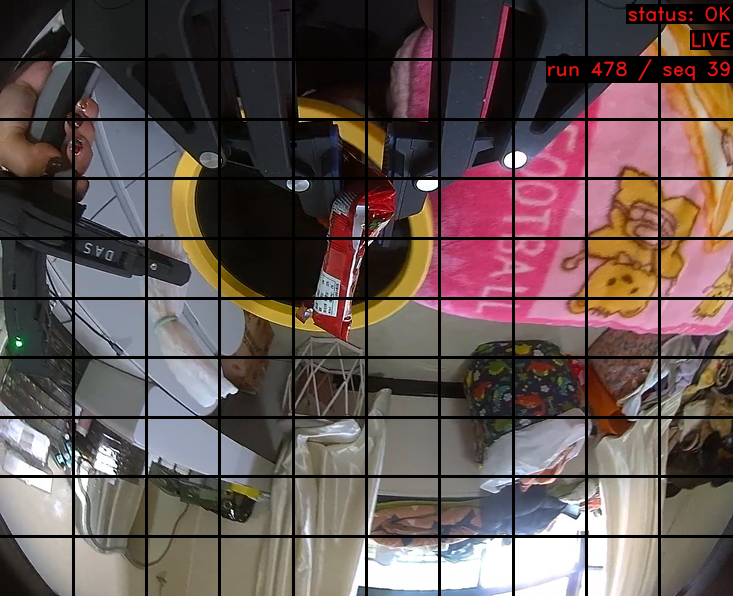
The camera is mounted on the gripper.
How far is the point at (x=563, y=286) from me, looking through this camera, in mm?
Approximately 271 mm.
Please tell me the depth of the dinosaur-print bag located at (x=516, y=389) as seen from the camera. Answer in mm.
Approximately 963 mm.
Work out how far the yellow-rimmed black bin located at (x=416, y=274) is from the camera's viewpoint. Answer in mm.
Approximately 266 mm.
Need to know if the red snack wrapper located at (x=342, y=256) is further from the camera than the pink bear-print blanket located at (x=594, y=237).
No.
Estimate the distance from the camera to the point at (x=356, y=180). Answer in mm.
Approximately 85 mm.
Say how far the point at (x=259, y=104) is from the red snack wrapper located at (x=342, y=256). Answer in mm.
Approximately 62 mm.
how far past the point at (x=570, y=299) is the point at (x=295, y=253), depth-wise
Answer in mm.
Approximately 110 mm.
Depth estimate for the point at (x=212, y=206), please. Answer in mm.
Approximately 278 mm.
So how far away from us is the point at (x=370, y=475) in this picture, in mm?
Approximately 1050 mm.
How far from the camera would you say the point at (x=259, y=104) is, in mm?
Approximately 48 mm.
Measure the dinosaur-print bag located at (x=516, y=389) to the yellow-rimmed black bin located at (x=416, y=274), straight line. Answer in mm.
Approximately 955 mm.
